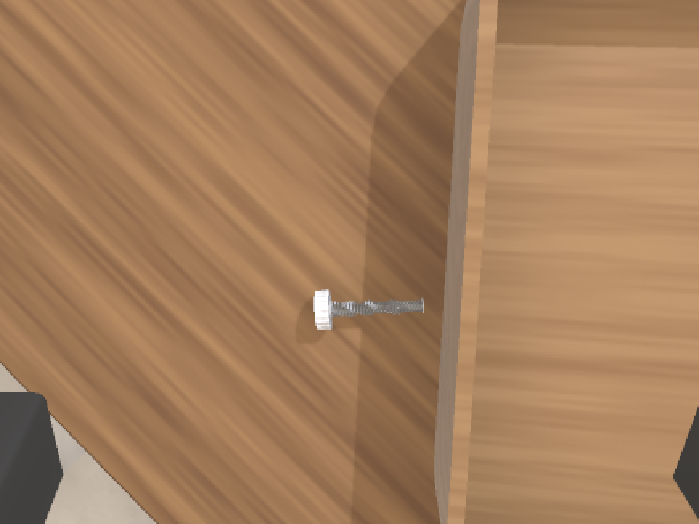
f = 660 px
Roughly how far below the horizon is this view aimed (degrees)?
81
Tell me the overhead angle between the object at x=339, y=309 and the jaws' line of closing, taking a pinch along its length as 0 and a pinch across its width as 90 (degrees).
4
